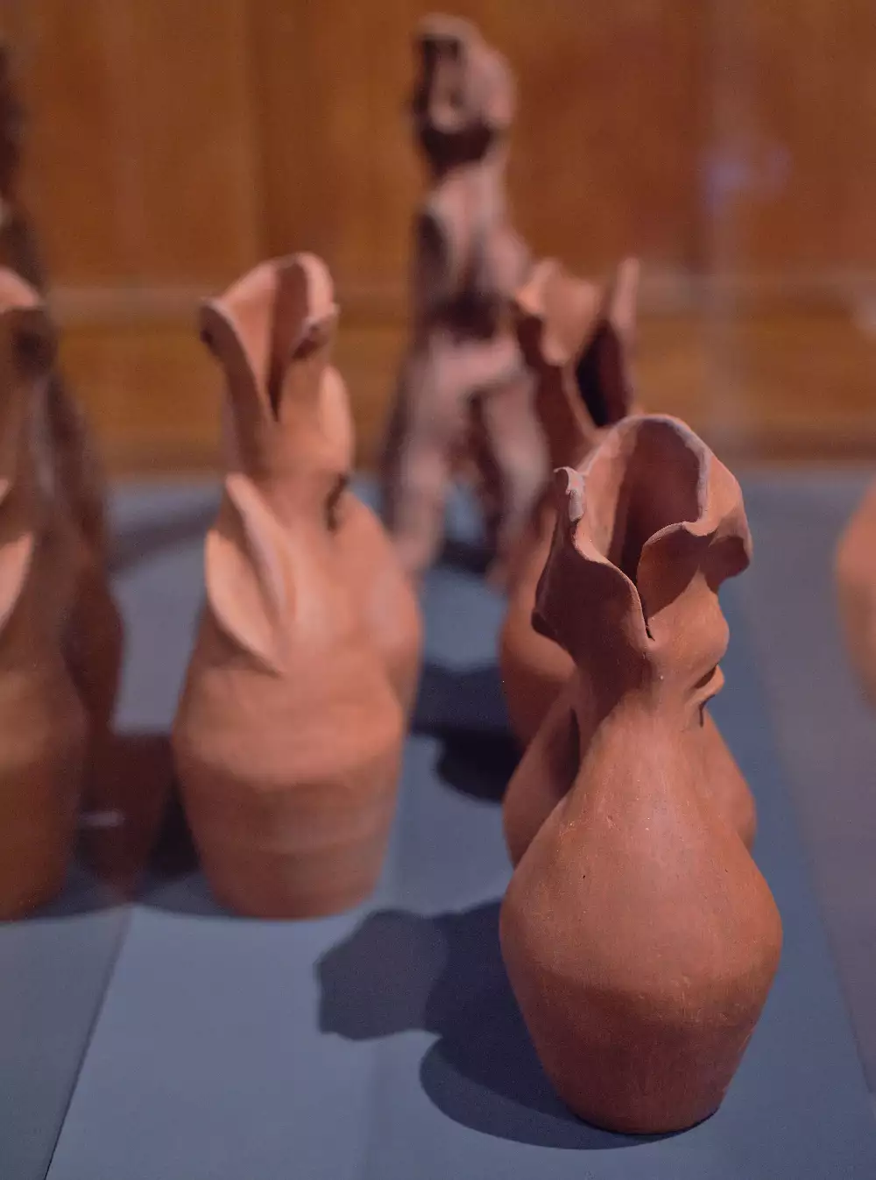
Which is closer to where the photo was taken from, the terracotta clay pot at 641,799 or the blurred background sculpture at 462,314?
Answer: the terracotta clay pot
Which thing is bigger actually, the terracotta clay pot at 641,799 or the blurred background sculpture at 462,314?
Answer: the blurred background sculpture
